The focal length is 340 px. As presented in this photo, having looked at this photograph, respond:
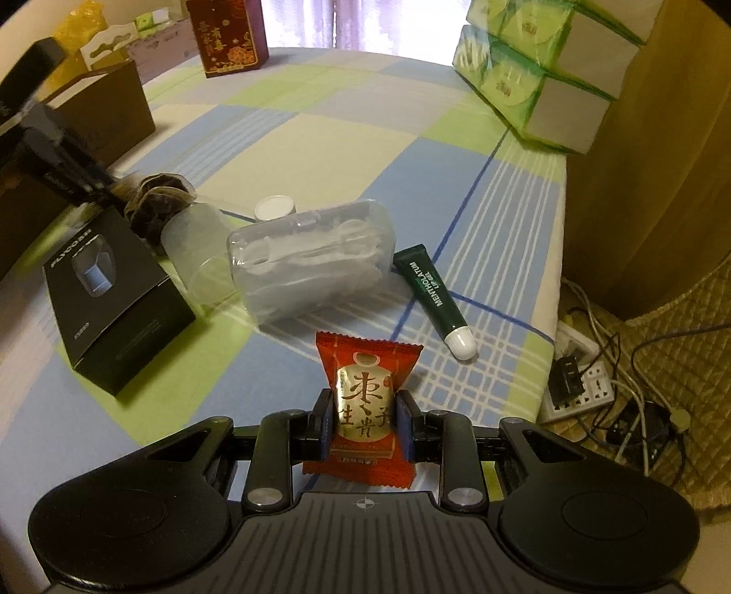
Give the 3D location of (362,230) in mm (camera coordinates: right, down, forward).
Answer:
(3, -44, 177)

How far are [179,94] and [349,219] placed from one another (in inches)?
20.47

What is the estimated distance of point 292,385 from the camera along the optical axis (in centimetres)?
18.3

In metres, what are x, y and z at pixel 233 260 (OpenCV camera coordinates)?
(-0.063, -0.027, 0.163)

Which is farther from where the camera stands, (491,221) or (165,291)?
(491,221)

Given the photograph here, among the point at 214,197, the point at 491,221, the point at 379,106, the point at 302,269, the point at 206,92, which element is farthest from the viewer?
the point at 206,92

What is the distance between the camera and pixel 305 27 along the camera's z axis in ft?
3.797

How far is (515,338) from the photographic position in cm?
19.3

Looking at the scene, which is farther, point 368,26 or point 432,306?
point 368,26

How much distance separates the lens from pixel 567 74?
0.222 meters

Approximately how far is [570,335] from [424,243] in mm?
411

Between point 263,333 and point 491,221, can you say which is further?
point 491,221

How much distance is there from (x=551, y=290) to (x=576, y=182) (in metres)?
0.489

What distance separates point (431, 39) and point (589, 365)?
4.377 feet

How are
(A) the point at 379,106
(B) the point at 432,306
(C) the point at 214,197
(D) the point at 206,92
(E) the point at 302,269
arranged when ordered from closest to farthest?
(E) the point at 302,269 → (B) the point at 432,306 → (C) the point at 214,197 → (A) the point at 379,106 → (D) the point at 206,92

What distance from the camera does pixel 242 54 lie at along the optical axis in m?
0.430

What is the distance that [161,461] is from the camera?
0.061 meters

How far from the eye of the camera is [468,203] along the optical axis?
256 mm

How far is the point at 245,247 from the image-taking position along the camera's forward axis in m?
0.164

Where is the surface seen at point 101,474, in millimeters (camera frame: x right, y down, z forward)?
(-55, 35, 52)

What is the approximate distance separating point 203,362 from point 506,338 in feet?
0.606

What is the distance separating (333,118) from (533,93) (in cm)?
21.9

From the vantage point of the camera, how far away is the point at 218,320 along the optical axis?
0.206m
